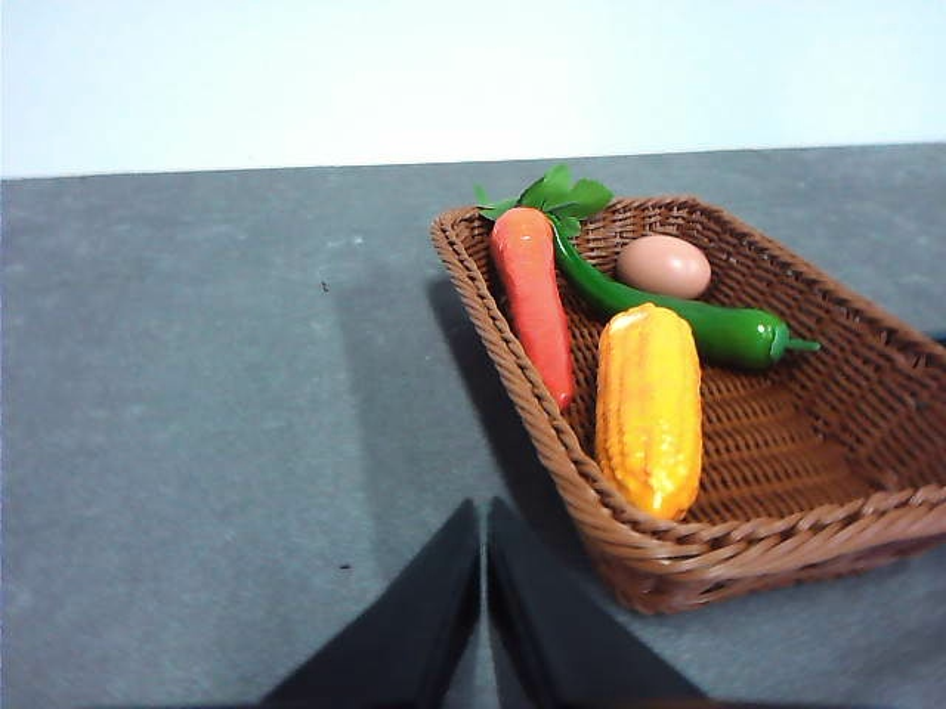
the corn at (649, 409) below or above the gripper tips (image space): above
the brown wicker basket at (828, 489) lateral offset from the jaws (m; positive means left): -0.149
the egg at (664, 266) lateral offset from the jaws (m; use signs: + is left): -0.109
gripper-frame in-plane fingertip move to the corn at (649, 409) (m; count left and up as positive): (-0.063, -0.040)
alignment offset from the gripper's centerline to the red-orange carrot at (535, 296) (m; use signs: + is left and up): (-0.026, -0.025)
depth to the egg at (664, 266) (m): 0.411
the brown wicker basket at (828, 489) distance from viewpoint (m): 0.295
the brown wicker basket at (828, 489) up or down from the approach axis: down
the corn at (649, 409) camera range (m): 0.261
